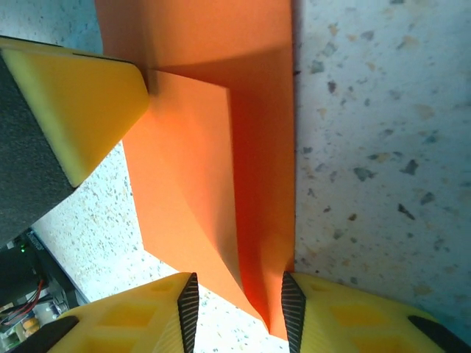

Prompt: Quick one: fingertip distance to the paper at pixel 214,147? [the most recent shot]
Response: About 4.6 cm.

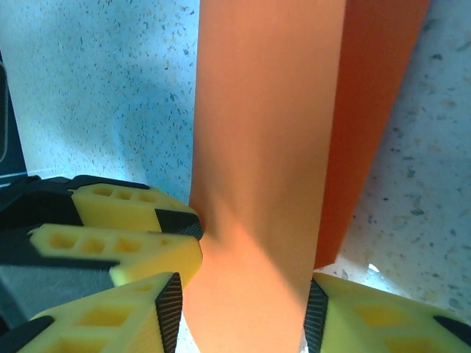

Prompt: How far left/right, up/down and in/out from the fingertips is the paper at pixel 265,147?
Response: 0.9 cm to the right, 3.5 cm up, 3.5 cm forward.

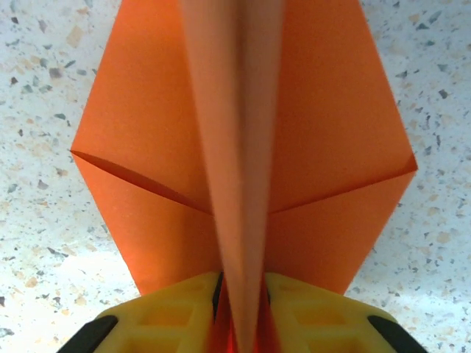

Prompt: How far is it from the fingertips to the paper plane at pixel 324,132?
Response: About 5.5 cm.

